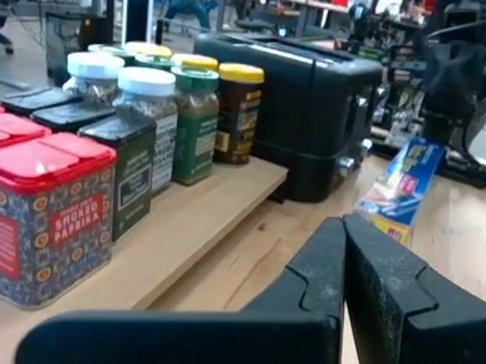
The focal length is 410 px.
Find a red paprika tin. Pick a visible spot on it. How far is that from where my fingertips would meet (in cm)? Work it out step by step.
Where the fingertips would meet: at (338, 233), depth: about 11.0 cm
Red paprika tin: at (42, 180), depth: about 20.5 cm
Ahead = object depth - fingertip depth = 20.5 - 11.0 = 9.5 cm
Right of the fingertips: about -14.1 cm
Down from the fingertips: about -1.0 cm
Straight-line distance = sqrt(ahead^2 + right^2 + down^2) = sqrt(9.5^2 + (-14.1)^2 + (-1.0)^2) = 17.0 cm
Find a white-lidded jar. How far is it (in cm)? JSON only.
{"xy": [145, 98], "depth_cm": 32.4}
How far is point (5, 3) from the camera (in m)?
3.26
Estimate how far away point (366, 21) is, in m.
2.29
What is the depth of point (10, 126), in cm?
24.5
